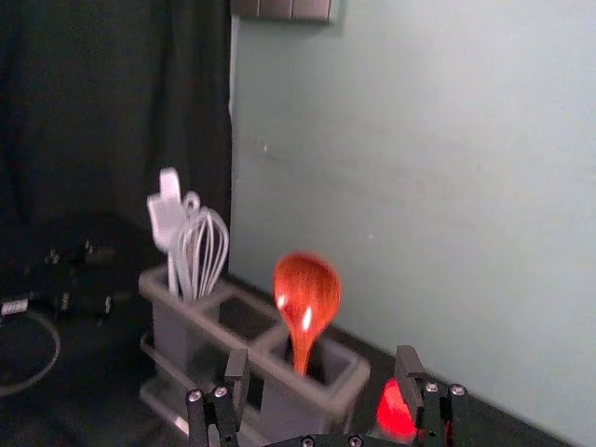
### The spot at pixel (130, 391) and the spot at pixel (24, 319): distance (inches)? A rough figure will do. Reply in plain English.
~8 inches

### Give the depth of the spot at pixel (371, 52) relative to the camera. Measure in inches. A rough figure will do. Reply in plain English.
The depth is 29 inches.

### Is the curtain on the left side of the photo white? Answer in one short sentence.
No, the curtain is black.

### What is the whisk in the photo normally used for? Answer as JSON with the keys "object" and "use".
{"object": "whisk", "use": "beating or mixing ingredients"}

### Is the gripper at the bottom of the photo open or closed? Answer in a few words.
It is open.

